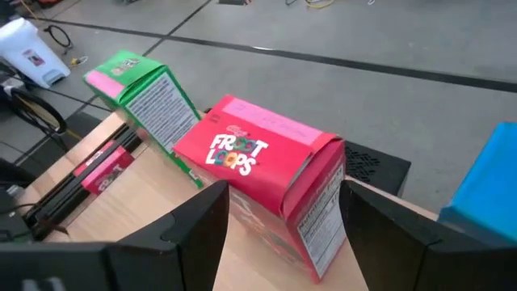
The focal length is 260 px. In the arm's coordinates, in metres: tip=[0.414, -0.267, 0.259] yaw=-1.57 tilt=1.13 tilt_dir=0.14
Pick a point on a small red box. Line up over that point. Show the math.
Small red box: pixel (246, 146)
Going straight down, the gripper lands at: (285, 191)
Offset right in the picture: about -0.013 m
Offset up in the picture: about 0.016 m
Picture right, in the arm's axes = (cos(yaw), sin(yaw)) = (cos(-1.57), sin(-1.57)) = (0.001, -1.000)
Picture up, in the arm's axes = (-sin(yaw), cos(yaw)) = (1.000, 0.001)
Move = offset right * picture right + offset up * picture up = -0.013 * (0.001, -1.000) + 0.016 * (1.000, 0.001) = (0.016, 0.013) m
Goal = tip + move = (0.414, -0.267) + (0.016, 0.013) = (0.430, -0.254) m
Length of the move = sqrt(0.016^2 + 0.013^2) = 0.021 m
Lined up before the move (within 0.02 m)? 0.021 >= 0.02, so no
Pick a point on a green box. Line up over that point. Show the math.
Green box: pixel (135, 84)
Going straight down, the gripper lands at: (285, 191)
Offset right in the picture: about -0.095 m
Offset up in the picture: about 0.093 m
Picture right, in the arm's axes = (cos(yaw), sin(yaw)) = (cos(-1.57), sin(-1.57)) = (0.001, -1.000)
Picture up, in the arm's axes = (-sin(yaw), cos(yaw)) = (1.000, 0.001)
Move = offset right * picture right + offset up * picture up = -0.095 * (0.001, -1.000) + 0.093 * (1.000, 0.001) = (0.093, 0.095) m
Goal = tip + move = (0.414, -0.267) + (0.093, 0.095) = (0.507, -0.172) m
Length of the move = sqrt(0.093^2 + 0.095^2) = 0.133 m
Lined up before the move (within 0.02 m)? 0.133 >= 0.02, so no
